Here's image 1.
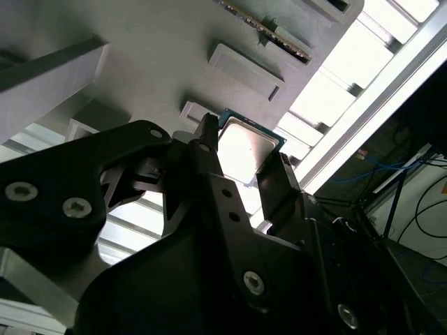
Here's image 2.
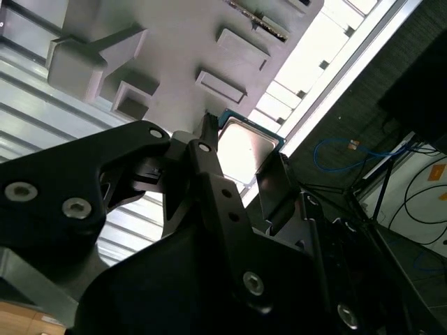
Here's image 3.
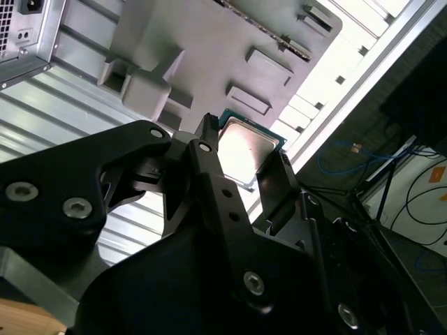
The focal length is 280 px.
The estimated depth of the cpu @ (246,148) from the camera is 0.147 metres.
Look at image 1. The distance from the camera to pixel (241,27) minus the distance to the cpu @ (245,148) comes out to 0.044 metres.
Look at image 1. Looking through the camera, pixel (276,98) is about 0.208 metres away.
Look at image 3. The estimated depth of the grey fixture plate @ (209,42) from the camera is 0.313 metres.
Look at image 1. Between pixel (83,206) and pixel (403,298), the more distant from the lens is pixel (403,298).
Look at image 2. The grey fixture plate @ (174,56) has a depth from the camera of 0.295 metres.
